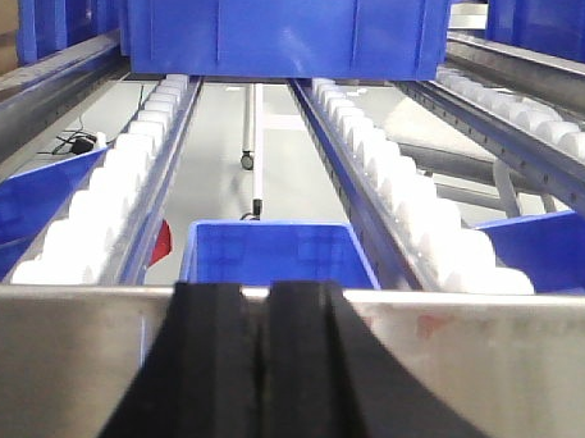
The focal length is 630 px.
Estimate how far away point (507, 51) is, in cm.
75.9
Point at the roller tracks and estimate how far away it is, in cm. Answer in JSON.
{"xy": [368, 163], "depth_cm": 40.0}
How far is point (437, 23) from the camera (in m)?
0.64
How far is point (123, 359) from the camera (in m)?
0.17
